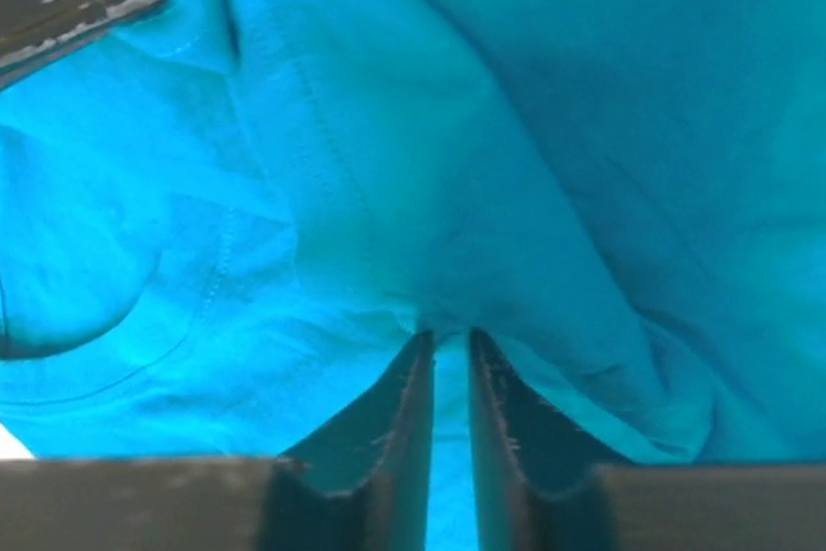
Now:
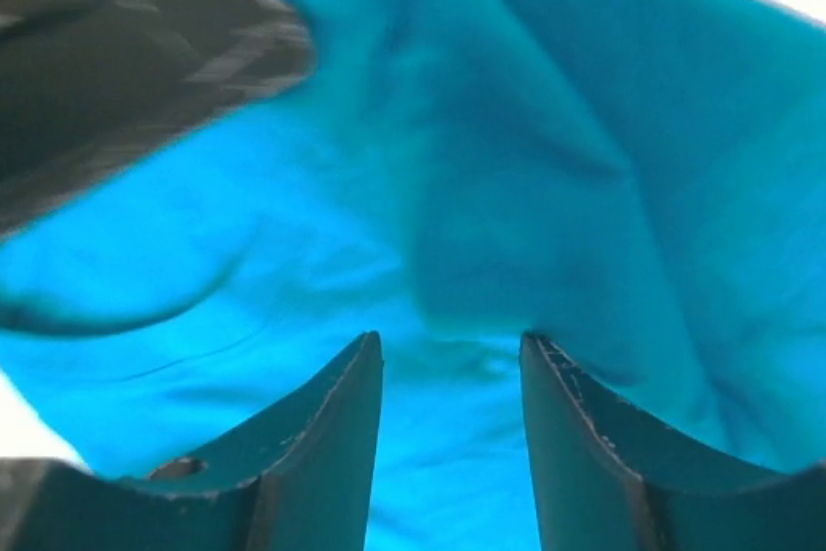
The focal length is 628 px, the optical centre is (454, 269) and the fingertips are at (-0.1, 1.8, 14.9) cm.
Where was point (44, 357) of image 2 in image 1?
[18, 382]
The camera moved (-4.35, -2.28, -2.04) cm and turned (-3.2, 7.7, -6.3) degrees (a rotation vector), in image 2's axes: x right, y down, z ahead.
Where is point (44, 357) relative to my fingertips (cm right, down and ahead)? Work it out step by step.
In image 1: (18, 382)
Lens distortion: small
Without the rotation = (18, 382) rotated by (3.2, -7.7, 6.3) degrees = (-126, 298)
Parallax in x = -126 − 44 = -170 px
Pixels from centre = -126 − 454 = -580 px
Depth = (focal length × move right − pixels from centre × move ahead) ÷ parallax = (628 × (-4.35) − (-580) × (-2.04)) ÷ (-170) = (-2731.8 − 1183.2) ÷ (-170) = -3915 ÷ (-170) = 23.0 cm
Right of the camera ≈ -15.2 cm
Down from the camera ≈ 3.3 cm
Offset = (right, down, depth) − fingertips = (-15.2, 3.3, 23.0) − (-0.1, 1.8, 14.9) = (-15.1, 1.5, 8.1) cm
Is that point where the fingertips would close? no
